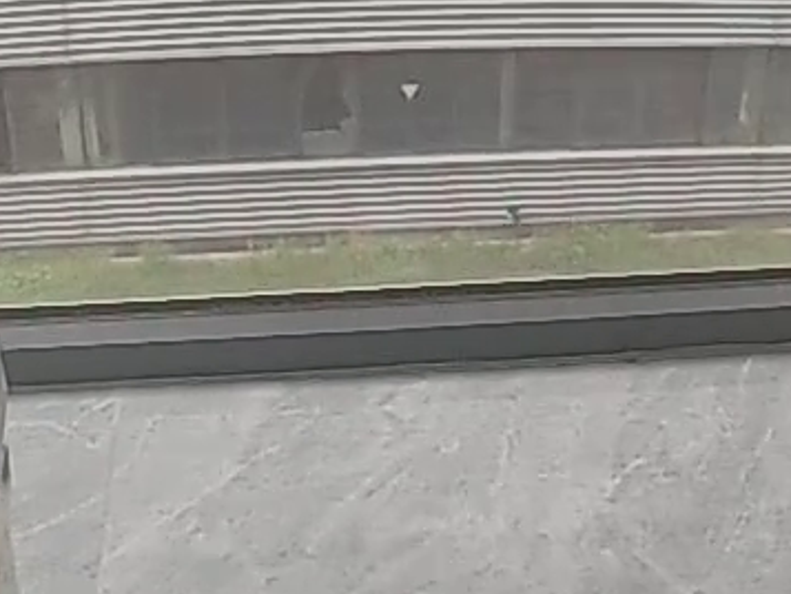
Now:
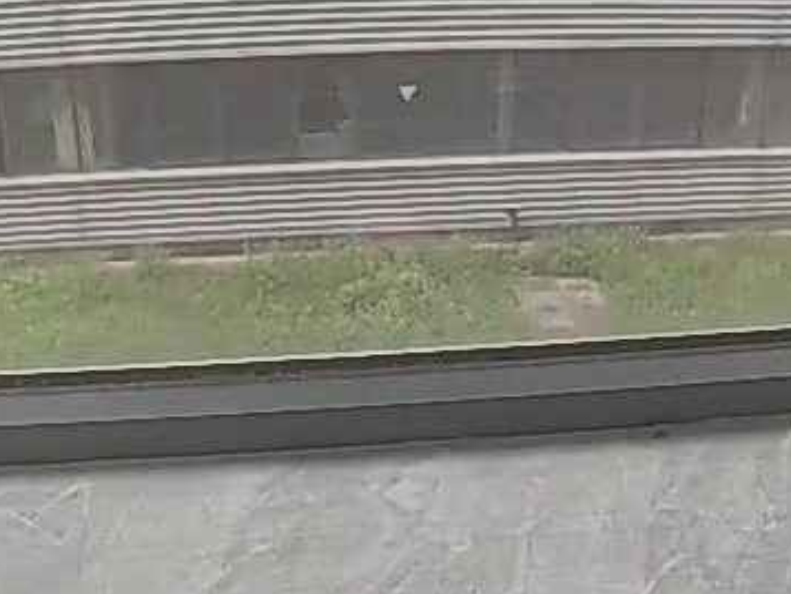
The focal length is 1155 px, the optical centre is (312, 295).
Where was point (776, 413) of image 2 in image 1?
[737, 343]
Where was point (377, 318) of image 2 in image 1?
[376, 254]
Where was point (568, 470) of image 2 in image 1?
[547, 388]
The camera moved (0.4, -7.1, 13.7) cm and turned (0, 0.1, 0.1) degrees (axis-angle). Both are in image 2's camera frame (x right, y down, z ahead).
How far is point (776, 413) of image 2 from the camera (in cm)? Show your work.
Match in image 1: (737, 343)
Lens distortion: too large to triangulate
Depth by eye ≈ 118.2 cm
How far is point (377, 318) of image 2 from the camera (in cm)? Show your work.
Match in image 1: (376, 254)
Lens distortion: small
Without the rotation = (376, 254) rotated by (0, -0.1, -0.1) degrees = (374, 254)
Parallax in y = 254 - 318 = -64 px
Pixels from centre = 254 - 295 = -41 px
Depth = (focal length · move down - pixels from centre · move ahead) / parallax = (1155 · (-7.1) - (-41) · 13.7) / (-64) = (-8200.5 - (-561.7)) / (-64) = -7638.8 / (-64) = 119.4 cm
